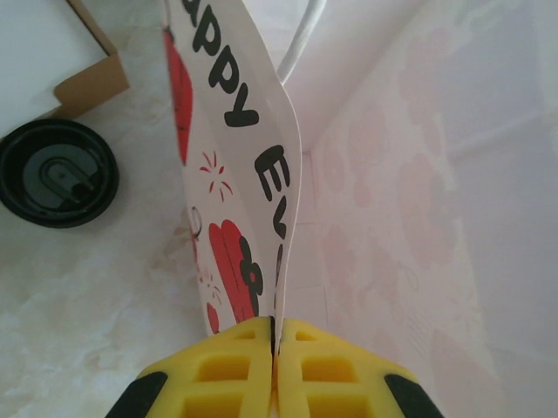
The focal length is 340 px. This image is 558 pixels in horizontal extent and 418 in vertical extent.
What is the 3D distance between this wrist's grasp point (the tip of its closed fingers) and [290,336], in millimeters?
15

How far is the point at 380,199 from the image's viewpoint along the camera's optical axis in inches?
9.33

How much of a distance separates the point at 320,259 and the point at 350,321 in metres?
0.07

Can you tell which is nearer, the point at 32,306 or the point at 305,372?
the point at 305,372

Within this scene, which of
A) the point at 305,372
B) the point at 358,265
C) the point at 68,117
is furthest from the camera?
the point at 68,117

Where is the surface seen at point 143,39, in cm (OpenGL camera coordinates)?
(-13.3, 17.6, -34.7)

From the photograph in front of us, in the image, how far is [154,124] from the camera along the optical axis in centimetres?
33.6

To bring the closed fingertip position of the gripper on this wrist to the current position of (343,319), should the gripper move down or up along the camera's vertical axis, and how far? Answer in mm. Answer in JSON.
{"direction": "down", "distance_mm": 60}

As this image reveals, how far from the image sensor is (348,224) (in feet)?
0.93

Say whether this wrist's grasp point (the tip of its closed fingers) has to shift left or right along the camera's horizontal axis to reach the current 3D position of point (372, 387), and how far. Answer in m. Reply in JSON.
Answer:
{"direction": "right", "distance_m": 0.017}

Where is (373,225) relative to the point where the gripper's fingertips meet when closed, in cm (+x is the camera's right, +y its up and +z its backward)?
(7.2, 2.4, -15.4)

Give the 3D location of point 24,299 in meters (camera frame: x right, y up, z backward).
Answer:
(-0.211, -0.074, -0.289)

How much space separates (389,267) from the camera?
23.1cm

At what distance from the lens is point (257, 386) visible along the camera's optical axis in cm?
6.1

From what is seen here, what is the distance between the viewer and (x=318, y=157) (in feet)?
1.06

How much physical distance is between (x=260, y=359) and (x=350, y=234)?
222 mm

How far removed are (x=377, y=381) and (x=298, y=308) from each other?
10.96 inches

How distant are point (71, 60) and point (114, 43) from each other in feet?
0.17

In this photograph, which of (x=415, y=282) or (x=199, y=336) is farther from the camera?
(x=199, y=336)

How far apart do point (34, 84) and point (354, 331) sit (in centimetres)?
34.7

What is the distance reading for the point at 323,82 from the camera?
0.24 m

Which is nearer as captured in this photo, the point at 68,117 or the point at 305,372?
the point at 305,372

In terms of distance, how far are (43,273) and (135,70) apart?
0.21 meters

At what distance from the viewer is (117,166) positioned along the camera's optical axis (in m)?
0.30

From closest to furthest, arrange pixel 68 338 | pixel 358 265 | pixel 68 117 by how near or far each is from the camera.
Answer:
pixel 358 265 < pixel 68 338 < pixel 68 117

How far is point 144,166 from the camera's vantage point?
327mm

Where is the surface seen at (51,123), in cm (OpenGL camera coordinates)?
(-18.4, 7.3, -28.1)
